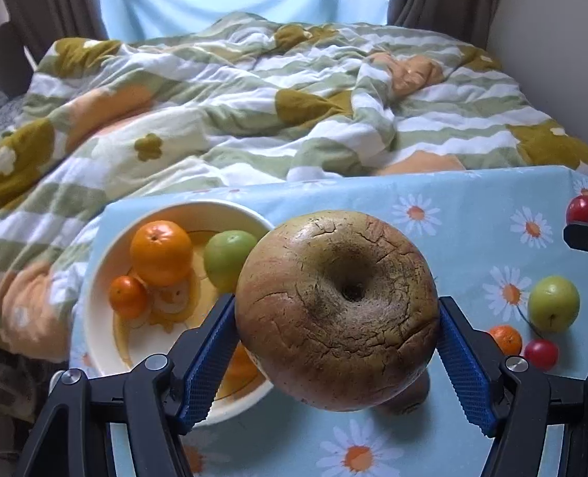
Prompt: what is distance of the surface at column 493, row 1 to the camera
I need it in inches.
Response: 33.3 in

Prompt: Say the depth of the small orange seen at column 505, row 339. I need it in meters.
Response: 0.206 m

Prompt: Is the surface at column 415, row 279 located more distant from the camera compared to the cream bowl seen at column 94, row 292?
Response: no

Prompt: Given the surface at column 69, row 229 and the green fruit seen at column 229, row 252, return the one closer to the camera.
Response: the green fruit seen at column 229, row 252

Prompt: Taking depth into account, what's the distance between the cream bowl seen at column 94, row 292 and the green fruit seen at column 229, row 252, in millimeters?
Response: 140 mm

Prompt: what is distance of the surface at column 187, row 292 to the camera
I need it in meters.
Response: 0.274 m

